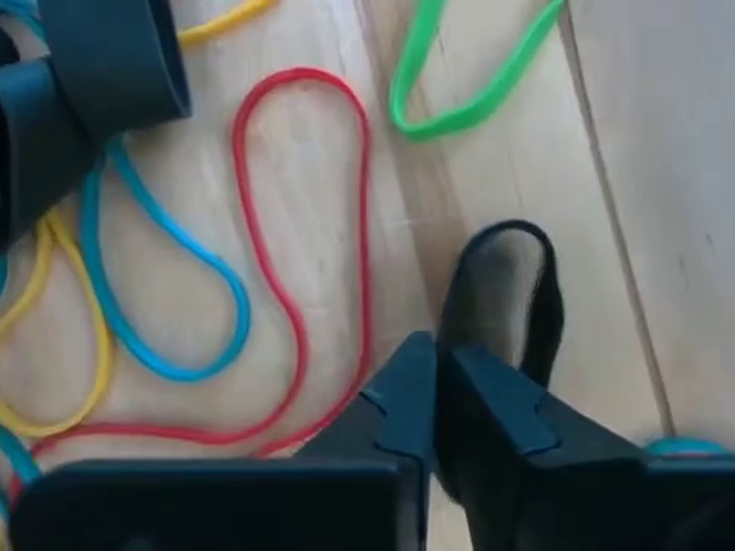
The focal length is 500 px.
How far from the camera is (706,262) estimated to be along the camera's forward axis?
10.5 centimetres

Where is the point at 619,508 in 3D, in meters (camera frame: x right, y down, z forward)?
(0.021, 0.019, 0.040)

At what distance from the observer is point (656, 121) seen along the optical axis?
10.7 cm

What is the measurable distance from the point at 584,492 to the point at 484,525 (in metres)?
0.04

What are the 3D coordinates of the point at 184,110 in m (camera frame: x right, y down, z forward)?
(-0.038, -0.034, 0.107)

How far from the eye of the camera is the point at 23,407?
12.3 centimetres

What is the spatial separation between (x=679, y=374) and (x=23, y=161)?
141 millimetres

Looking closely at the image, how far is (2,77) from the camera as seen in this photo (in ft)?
0.30

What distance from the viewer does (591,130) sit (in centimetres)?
10.9

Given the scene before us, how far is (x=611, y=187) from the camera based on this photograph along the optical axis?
0.354 ft

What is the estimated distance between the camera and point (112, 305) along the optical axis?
120 millimetres

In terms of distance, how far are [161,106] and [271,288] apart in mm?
44

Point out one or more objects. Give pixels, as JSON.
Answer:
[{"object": "small black rubber band", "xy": [515, 251]}]

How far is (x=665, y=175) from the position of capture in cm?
10.7

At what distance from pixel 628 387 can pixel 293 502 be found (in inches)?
3.82
